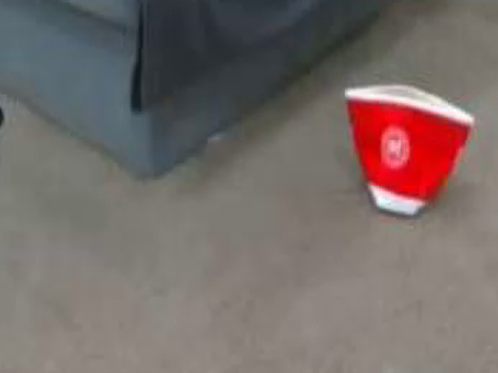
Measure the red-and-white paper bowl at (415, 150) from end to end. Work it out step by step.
True span ~ 12.3 cm
Edges: (357, 150), (461, 150)
Span in the image = 461 - 357 = 104 px
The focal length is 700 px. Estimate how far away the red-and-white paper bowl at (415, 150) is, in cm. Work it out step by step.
Distance from the camera = focal length * true span / span in the image = 700 * 12.3 / 104 = 82.8 cm
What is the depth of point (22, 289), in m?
0.792
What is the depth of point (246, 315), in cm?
74.8
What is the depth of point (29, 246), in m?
0.846
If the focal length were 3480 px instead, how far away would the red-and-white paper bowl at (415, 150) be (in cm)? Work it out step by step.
Distance from the camera = focal length * true span / span in the image = 3480 * 12.3 / 104 = 411.6 cm
